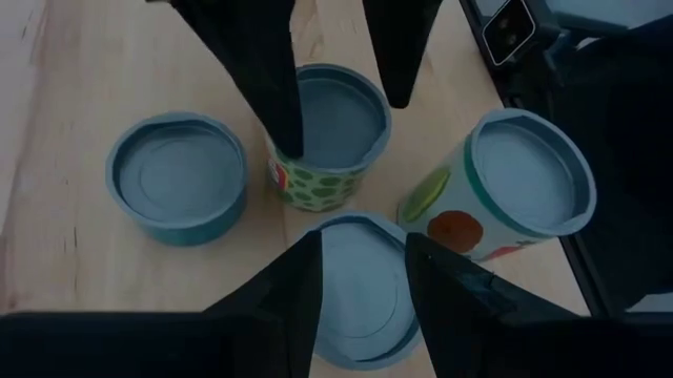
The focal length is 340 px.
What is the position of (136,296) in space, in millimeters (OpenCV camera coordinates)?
(-102, 52, 169)

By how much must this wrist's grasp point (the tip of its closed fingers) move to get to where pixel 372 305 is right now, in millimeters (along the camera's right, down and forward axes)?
(4, 29, 35)

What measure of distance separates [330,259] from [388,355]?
0.044 m

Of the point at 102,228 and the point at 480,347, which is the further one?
the point at 102,228

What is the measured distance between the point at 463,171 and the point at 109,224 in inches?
7.18

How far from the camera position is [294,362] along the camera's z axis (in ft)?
0.223

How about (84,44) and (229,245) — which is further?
(84,44)

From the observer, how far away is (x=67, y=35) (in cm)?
21.9

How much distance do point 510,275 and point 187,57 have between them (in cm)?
26.6

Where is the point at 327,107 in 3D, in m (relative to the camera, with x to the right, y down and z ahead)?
(-0.006, -0.045, 0.181)

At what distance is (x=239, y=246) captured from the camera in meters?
0.192

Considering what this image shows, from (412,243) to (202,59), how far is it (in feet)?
0.691

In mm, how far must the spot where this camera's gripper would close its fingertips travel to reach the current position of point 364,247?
45

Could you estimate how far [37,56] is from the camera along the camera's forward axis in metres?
0.208

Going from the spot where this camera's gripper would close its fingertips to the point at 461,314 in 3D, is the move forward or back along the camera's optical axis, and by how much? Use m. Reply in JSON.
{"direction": "back", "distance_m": 0.040}

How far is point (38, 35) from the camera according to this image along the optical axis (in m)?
0.214

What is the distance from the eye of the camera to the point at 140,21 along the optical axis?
23.7cm

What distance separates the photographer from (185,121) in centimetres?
18.0

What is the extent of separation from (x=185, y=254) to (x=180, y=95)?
0.350ft

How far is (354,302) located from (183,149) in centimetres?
11.8

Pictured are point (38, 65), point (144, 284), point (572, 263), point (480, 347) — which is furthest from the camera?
point (572, 263)

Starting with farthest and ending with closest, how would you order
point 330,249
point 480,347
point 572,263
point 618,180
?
point 618,180 → point 572,263 → point 330,249 → point 480,347

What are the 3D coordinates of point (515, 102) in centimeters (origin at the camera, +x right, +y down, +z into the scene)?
(15.3, -7.8, 29.3)

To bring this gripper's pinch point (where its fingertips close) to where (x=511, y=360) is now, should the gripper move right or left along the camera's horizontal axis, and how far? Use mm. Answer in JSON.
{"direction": "right", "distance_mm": 18}

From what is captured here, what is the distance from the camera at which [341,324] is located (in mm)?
138

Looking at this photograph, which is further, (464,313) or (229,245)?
(229,245)

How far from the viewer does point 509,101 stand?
29.4 cm
